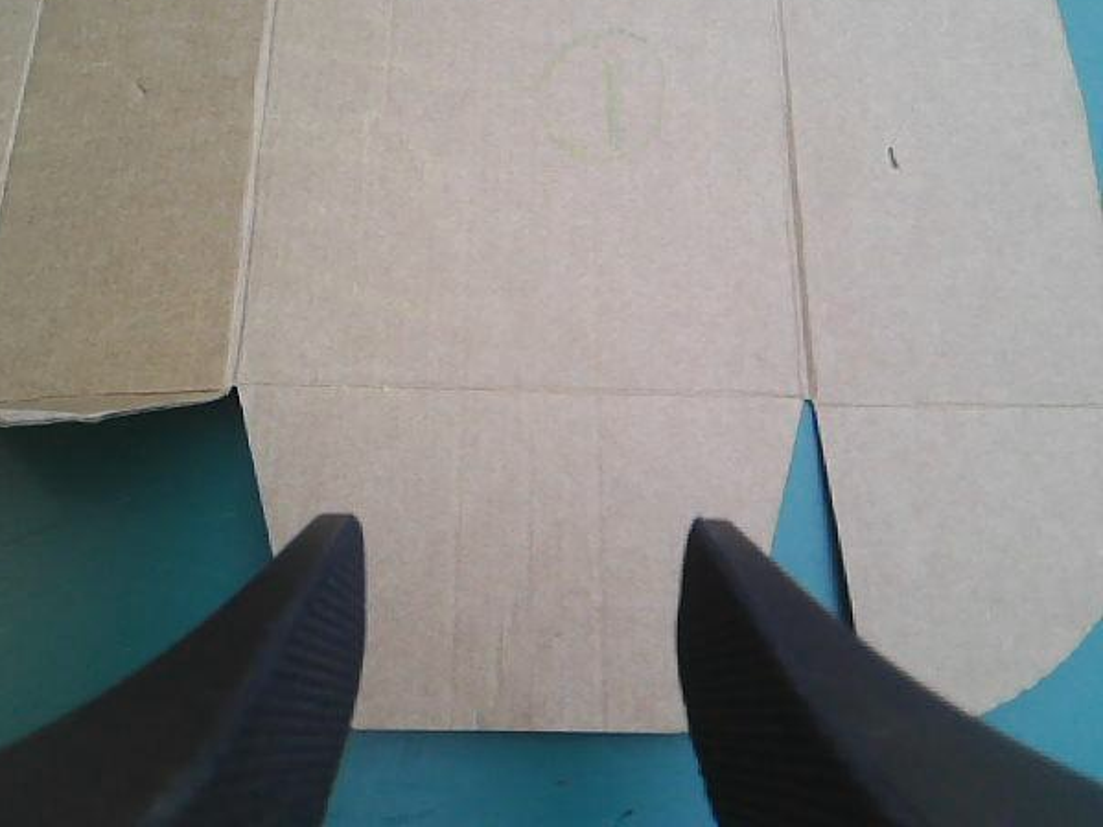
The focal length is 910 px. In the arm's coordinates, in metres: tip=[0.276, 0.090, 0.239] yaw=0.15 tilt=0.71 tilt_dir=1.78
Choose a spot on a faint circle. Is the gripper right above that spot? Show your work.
Faint circle: at (608, 91)
Spot straight below the gripper: (539, 631)
Error right in the picture ≈ 0.023 m
Error up in the picture ≈ 0.186 m
Picture right, in the arm's axes = (cos(yaw), sin(yaw)) = (cos(0.15), sin(0.15)) = (0.989, 0.149)
Picture up, in the arm's axes = (-sin(yaw), cos(yaw)) = (-0.149, 0.989)
Move = error right × picture right + error up × picture up = 0.023 × (0.989, 0.149) + 0.186 × (-0.149, 0.989) = (-0.005, 0.187) m
Goal = tip + move = (0.276, 0.090) + (-0.005, 0.187) = (0.271, 0.277) m
Distance to move = √((-0.005)² + 0.187²) = 0.187 m
Lined up (within 0.02 m)? 0.187 ≥ 0.02, so no
